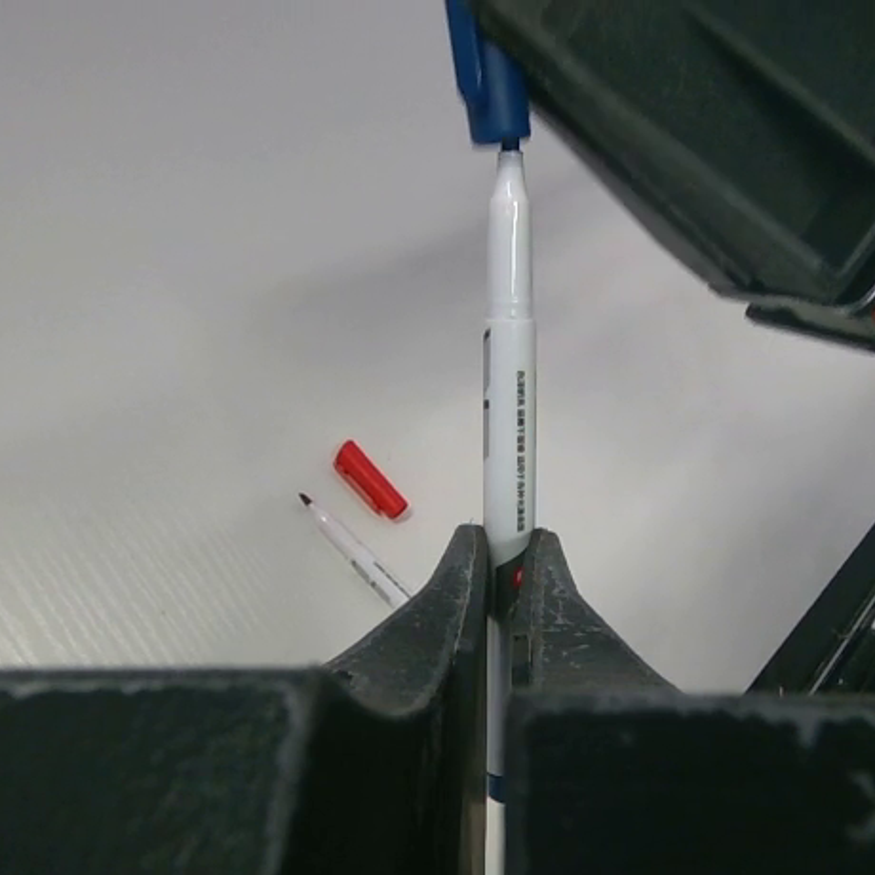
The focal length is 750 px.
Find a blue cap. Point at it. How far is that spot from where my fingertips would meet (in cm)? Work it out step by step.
Where the fingertips would meet: pixel (551, 555), depth ≈ 14.9 cm
Blue cap: pixel (487, 86), depth ≈ 12.5 cm
Forward = object depth − fingertip depth = 12.5 − 14.9 = -2.4 cm
Right of the fingertips ≈ -1.1 cm
Down from the fingertips ≈ -8.2 cm
Total distance = √(forward² + right² + down²) = √((-2.4)² + (-1.1)² + (-8.2)²) = 8.6 cm
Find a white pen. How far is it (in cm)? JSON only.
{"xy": [506, 364], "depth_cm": 13.4}
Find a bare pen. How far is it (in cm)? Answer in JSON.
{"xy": [354, 548], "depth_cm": 32.9}
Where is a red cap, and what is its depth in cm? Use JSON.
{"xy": [371, 482], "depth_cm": 34.2}
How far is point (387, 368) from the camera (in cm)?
38.9
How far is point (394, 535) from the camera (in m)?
0.343
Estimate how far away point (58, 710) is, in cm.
3.3
